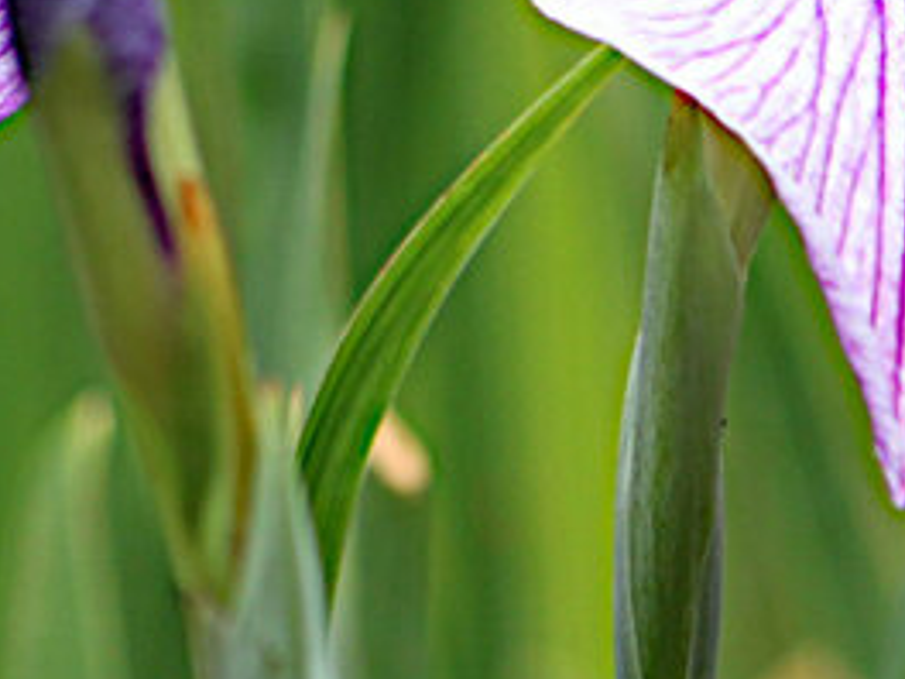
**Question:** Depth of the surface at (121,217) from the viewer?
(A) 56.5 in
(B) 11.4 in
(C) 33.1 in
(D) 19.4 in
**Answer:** B

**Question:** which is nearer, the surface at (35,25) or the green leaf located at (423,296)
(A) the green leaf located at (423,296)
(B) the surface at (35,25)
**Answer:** B

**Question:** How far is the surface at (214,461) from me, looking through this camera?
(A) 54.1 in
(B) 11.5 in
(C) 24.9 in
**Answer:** B

